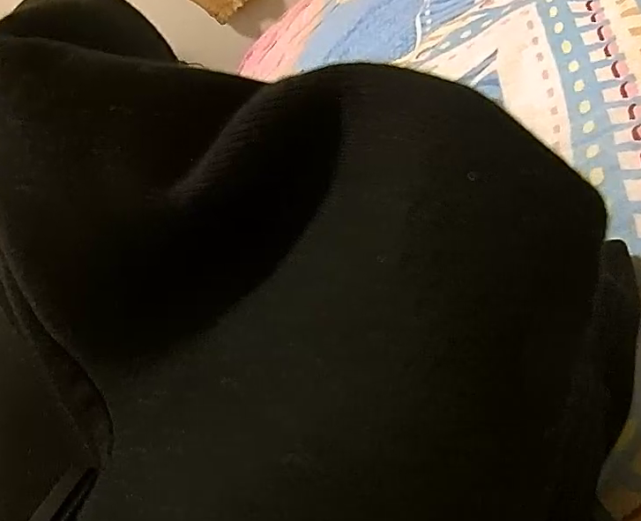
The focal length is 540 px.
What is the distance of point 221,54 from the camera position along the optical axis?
2.067m

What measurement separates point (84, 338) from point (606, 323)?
10.1 cm

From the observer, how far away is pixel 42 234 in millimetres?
87

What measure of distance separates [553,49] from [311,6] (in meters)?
0.739

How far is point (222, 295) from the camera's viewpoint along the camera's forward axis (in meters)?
0.088

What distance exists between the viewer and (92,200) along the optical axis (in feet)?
0.295

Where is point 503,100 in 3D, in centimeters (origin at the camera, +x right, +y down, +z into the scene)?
(6.9, -6.3, 19.7)

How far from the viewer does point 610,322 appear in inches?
4.02

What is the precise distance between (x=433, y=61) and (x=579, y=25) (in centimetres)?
10.6

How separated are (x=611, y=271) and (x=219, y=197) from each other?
0.278 ft

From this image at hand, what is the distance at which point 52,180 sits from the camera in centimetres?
9.0

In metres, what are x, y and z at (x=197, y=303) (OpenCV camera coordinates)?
(-0.020, 0.007, 0.088)

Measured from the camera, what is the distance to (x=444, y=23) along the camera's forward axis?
297 millimetres

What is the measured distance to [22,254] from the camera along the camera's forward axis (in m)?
0.087

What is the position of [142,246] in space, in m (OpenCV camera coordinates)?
(-0.030, -0.003, 0.088)

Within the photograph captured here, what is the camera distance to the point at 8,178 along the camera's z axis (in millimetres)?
88
